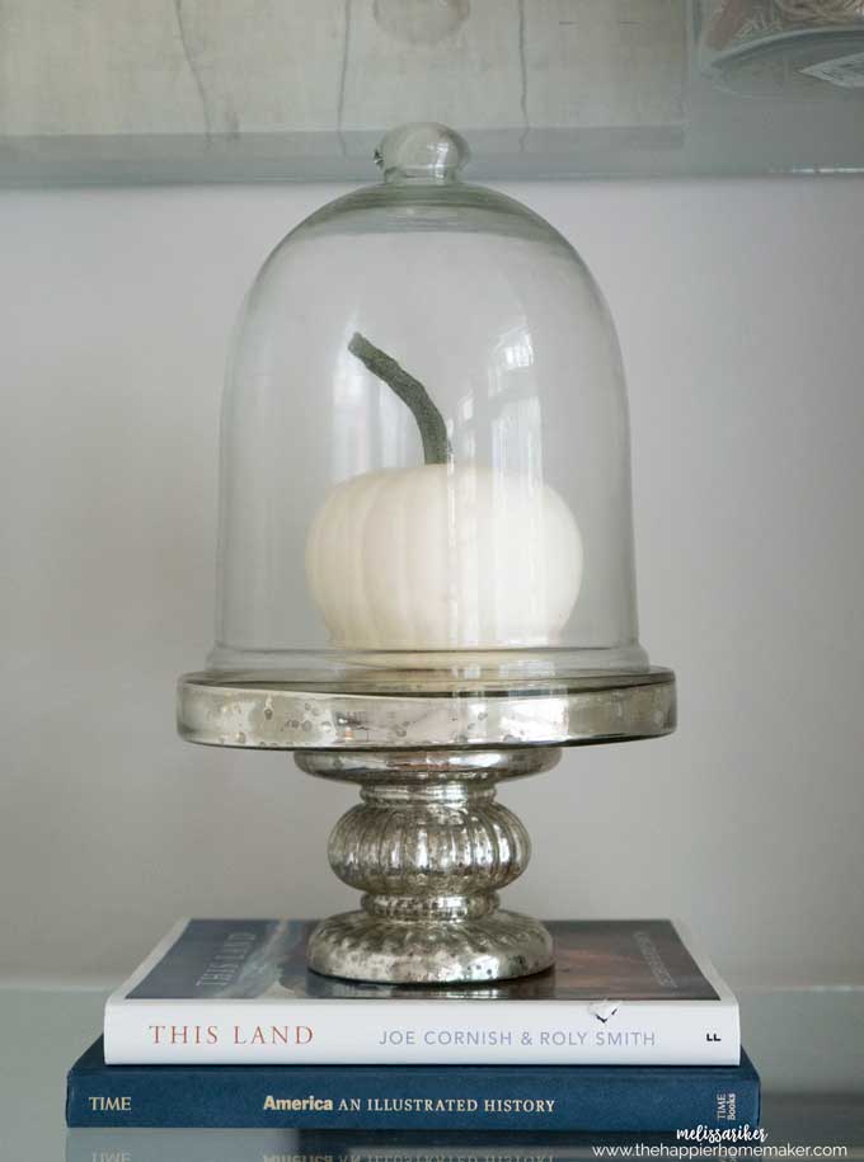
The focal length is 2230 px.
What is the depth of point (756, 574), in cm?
121.5
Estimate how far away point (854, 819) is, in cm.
121.1
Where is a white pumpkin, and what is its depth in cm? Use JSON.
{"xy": [444, 559], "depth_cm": 97.0}
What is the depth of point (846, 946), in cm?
120.9
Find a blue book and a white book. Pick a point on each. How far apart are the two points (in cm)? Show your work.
Blue book: at (412, 1099), depth ≈ 92.0 cm
White book: at (419, 1021), depth ≈ 93.5 cm
Gap across the image ≈ 2.9 cm
Depth gap = 93.5 - 92.0 = 1.5 cm
Total distance = √(gap across the image² + depth gap²) = √(2.9² + 1.5²) = 3.3 cm
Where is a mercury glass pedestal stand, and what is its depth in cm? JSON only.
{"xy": [426, 805], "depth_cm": 100.8}
